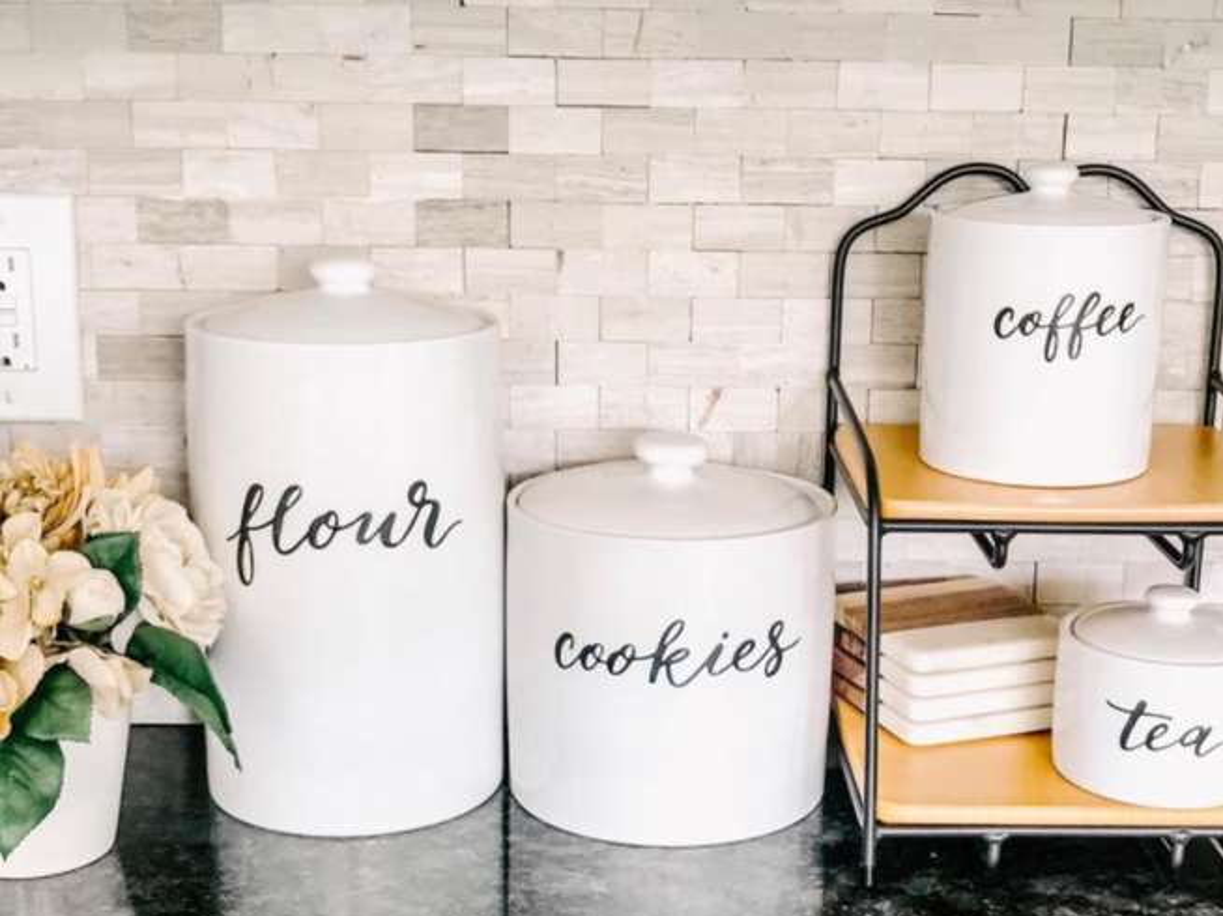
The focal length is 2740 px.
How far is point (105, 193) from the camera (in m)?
1.507
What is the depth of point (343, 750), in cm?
142.2
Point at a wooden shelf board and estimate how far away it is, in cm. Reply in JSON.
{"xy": [1147, 498], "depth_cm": 137.5}
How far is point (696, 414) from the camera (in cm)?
154.8
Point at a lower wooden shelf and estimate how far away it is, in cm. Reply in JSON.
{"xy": [1018, 787], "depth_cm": 139.0}
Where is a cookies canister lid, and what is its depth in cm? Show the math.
Location: (674, 496)
Edges: (520, 492), (831, 500)
Span in the image = √((831 − 520)² + (500 − 492)²) = 311 px
Actual span ≈ 16.2 cm
Depth = focal length × actual span / span in the image = 2740 × 16.2 / 311 = 142.7 cm
